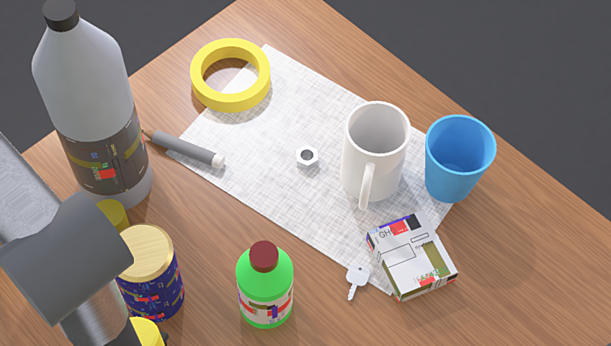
1. Could a parallel gripper set to 0.2 metres close around the cup near x=457, y=154?
Yes
2. How wide is the box from the gripper's point of view? Use m. Just the number.
0.076
3. Estimate depth: the bottle near x=91, y=107. Use m. Just the number.
0.840
